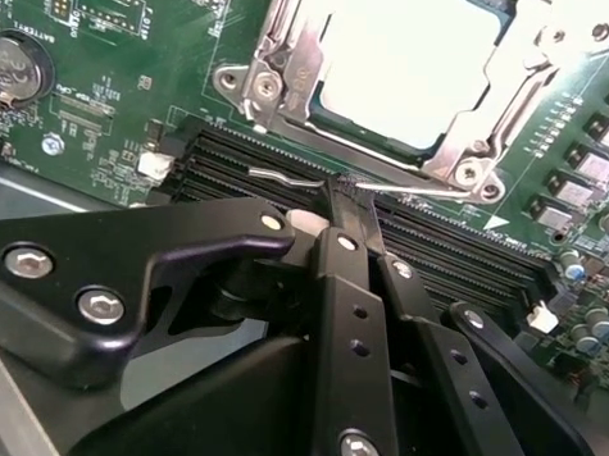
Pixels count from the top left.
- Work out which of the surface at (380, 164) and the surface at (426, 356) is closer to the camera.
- the surface at (426, 356)
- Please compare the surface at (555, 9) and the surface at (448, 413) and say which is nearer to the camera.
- the surface at (448, 413)
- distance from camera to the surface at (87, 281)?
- 7.6 centimetres
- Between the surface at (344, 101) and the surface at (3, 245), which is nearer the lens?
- the surface at (3, 245)
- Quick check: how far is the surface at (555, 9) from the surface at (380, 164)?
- 6.7 centimetres
